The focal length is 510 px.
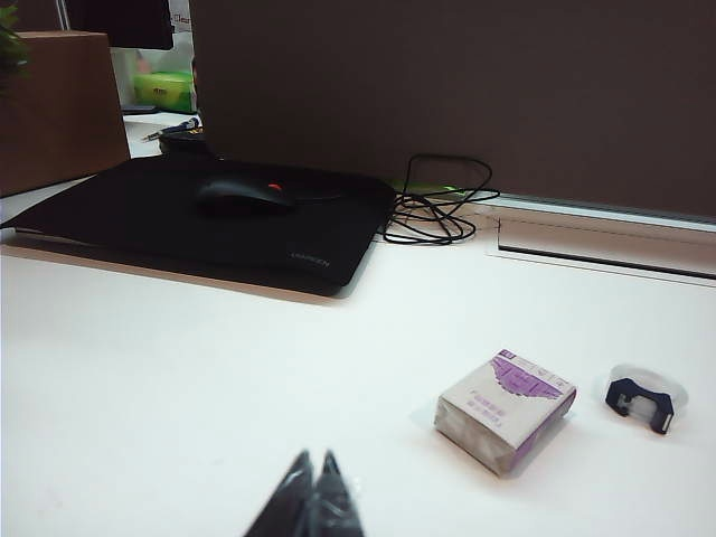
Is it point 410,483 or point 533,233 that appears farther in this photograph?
point 533,233

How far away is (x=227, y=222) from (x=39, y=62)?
0.290 m

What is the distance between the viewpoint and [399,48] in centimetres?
58.6

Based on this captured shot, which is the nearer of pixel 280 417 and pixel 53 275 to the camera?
pixel 280 417

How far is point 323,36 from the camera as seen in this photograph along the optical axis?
59.8cm

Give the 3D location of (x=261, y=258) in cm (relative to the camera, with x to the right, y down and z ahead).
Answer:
(-9.6, -1.0, 45.7)

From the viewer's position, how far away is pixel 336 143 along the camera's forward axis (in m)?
0.659

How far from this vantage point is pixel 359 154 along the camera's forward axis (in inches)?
25.94

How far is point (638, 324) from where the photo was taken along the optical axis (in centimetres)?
43.4

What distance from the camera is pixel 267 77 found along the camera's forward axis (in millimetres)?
638

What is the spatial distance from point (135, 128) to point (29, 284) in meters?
0.569

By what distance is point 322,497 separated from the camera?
271 millimetres

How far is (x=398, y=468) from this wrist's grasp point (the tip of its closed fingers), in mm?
213

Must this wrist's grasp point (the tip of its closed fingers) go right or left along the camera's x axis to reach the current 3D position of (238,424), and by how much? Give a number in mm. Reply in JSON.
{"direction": "left", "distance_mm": 70}

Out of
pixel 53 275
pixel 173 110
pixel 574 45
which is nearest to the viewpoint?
pixel 53 275

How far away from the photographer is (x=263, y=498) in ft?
0.889

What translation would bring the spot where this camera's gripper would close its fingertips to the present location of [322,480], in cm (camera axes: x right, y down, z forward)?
(-1.5, 7.9, 18.7)

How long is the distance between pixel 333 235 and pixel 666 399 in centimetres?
31.4

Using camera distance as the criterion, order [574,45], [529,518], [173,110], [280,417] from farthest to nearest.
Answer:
1. [173,110]
2. [574,45]
3. [280,417]
4. [529,518]

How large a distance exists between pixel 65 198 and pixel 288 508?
0.589 metres

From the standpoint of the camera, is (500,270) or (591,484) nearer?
(591,484)

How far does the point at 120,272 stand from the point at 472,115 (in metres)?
0.421

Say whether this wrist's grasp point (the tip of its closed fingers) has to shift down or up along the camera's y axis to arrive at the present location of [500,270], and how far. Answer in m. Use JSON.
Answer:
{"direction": "up", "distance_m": 0.038}

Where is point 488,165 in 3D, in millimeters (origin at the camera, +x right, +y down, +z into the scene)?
(149, -130, 629)

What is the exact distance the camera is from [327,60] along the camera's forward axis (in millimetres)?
611

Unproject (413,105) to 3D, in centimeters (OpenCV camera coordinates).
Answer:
(5.5, -19.8, 61.4)

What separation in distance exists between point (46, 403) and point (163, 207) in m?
0.268
